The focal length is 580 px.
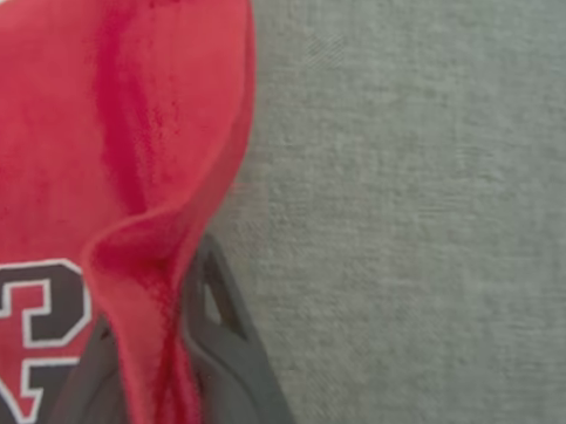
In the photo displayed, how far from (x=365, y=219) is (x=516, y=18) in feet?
0.205

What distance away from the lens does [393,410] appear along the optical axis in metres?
0.114

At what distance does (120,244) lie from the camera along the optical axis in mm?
86

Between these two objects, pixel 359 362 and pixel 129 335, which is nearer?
pixel 129 335

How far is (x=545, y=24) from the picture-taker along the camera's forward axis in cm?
14.4

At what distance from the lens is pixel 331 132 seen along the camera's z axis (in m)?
0.126

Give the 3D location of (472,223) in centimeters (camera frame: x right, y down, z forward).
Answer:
(3.9, 0.2, 12.7)

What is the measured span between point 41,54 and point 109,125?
0.021 metres

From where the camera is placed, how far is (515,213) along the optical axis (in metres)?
0.129

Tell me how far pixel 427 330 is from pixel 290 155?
0.148 ft

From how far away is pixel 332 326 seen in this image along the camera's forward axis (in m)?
0.115

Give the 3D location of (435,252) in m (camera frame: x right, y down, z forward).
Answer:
(0.031, 0.008, 0.124)

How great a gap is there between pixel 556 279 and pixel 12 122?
11.5 cm

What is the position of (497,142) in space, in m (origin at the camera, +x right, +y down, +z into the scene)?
(0.046, -0.015, 0.133)

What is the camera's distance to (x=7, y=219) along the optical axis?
0.098 meters

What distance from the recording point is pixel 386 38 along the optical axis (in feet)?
0.441

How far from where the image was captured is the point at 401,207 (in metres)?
0.124

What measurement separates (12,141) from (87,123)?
15 millimetres

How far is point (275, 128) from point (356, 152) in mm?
18
